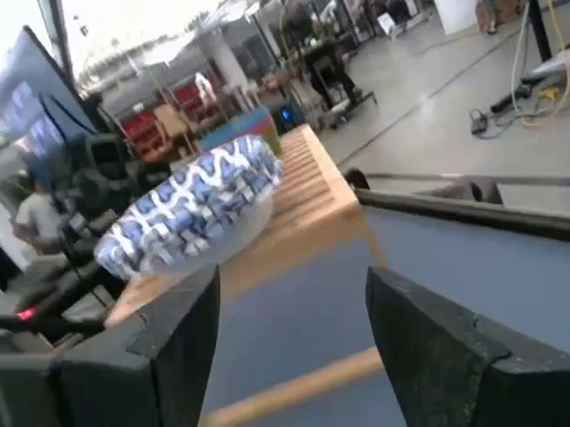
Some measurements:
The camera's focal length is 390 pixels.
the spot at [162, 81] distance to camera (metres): 5.27
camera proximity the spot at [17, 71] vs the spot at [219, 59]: spot at [17, 71]
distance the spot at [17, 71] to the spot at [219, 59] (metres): 4.70
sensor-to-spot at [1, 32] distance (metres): 3.94
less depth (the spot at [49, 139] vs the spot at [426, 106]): spot at [49, 139]
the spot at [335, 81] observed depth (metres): 6.08
